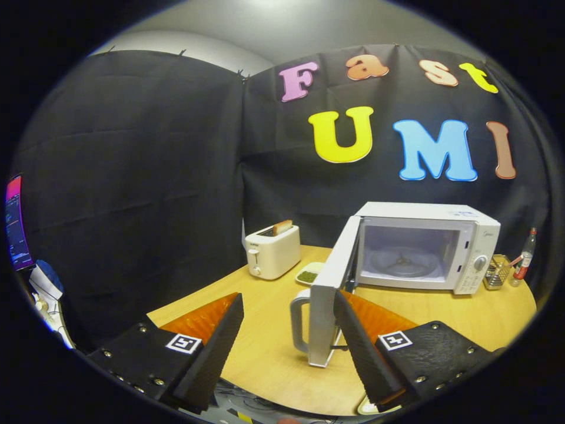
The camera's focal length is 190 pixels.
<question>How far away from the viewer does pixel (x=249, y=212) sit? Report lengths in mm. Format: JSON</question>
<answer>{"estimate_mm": 1081}</answer>
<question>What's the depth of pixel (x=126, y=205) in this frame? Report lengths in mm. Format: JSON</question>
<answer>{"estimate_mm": 582}</answer>
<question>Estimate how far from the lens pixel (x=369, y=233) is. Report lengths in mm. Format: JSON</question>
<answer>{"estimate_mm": 451}</answer>
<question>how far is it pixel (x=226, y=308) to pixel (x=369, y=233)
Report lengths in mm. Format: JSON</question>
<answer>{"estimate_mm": 426}</answer>
